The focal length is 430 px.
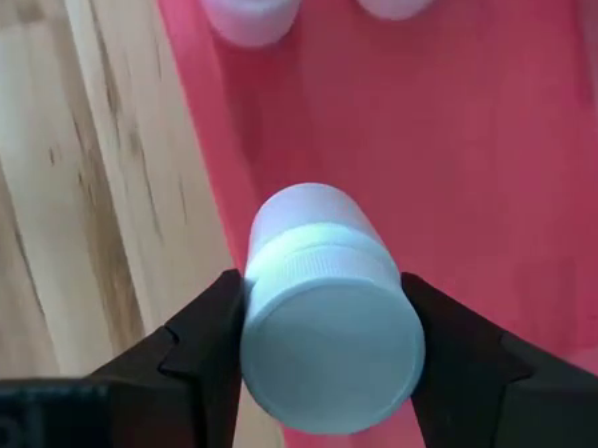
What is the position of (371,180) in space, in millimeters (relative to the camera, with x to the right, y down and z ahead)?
(33, -20, 201)

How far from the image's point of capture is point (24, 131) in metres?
0.18

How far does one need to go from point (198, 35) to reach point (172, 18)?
13 mm

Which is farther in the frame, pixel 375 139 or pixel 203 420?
pixel 375 139

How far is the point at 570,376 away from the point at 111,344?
19.3cm

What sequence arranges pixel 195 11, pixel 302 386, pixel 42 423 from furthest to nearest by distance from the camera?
pixel 195 11 → pixel 302 386 → pixel 42 423

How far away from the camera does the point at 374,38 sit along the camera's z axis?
191 millimetres

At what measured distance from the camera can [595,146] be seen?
0.681 ft

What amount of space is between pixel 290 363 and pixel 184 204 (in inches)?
5.02

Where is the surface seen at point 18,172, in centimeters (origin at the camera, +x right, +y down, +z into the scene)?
(-12.5, -2.3, 18.7)

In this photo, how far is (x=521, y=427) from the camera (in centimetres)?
5.8

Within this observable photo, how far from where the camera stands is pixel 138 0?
182 millimetres

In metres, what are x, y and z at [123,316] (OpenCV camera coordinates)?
(-0.083, 0.044, 0.201)

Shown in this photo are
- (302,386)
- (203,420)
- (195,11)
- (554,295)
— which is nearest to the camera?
(203,420)

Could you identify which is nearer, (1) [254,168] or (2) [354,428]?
(2) [354,428]

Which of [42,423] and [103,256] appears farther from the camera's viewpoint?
[103,256]

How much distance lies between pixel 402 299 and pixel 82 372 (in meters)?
0.18

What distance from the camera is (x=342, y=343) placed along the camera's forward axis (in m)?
0.08

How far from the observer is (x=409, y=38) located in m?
0.19

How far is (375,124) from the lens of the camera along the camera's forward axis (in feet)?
0.65

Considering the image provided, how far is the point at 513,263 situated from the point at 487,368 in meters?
0.17

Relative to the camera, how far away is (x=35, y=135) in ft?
0.61

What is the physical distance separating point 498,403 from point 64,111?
0.20 metres
